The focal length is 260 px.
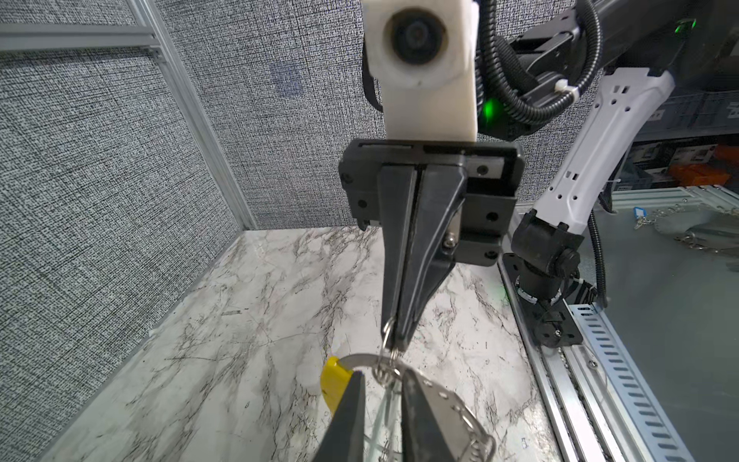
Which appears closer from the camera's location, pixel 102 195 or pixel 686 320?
pixel 686 320

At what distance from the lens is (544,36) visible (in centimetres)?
21.9

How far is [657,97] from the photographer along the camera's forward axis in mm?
307

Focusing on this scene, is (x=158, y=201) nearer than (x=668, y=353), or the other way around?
(x=668, y=353)

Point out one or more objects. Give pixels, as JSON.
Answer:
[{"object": "hoop", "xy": [449, 399]}]

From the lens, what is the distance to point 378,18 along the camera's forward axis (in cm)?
9.2

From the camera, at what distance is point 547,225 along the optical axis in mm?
382

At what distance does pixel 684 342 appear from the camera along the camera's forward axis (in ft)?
1.24

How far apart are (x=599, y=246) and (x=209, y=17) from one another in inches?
33.12

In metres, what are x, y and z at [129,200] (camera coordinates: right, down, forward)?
(-0.525, -0.073, 0.538)

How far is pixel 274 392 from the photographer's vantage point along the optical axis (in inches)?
15.76

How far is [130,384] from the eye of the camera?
44.6 cm

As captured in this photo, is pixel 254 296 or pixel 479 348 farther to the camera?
pixel 254 296

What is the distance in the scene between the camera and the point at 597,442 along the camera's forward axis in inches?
12.05

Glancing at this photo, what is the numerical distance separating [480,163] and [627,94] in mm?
330

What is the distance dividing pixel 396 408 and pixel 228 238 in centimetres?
84.7

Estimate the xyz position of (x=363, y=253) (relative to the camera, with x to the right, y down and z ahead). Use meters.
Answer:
(-0.041, 0.036, 0.635)

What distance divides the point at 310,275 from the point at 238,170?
411 mm
